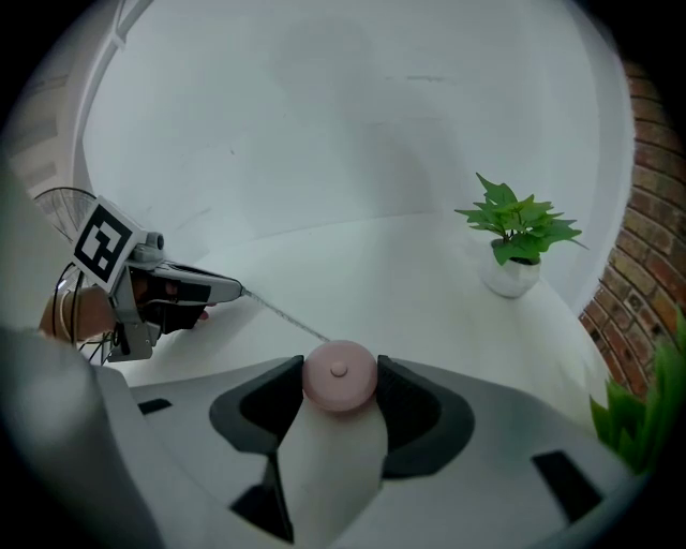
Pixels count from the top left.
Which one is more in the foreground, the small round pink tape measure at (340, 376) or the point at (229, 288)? Between the point at (229, 288) and the small round pink tape measure at (340, 376), the nearer to the camera turns out to be the small round pink tape measure at (340, 376).
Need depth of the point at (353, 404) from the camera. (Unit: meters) The distance from the camera to the point at (353, 404) is 0.085 metres.
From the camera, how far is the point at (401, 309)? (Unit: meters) The distance between the camera and the point at (401, 309) comes out to 0.151 metres.
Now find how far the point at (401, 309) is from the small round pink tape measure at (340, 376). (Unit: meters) Going straight from the small round pink tape measure at (340, 376) to the point at (401, 309) covers 0.088 metres.
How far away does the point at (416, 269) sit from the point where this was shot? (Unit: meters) The range from the camera to the point at (416, 269) is 0.192 metres.
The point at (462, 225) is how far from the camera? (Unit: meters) In camera coordinates, the point at (462, 225) has a depth of 0.265 metres.
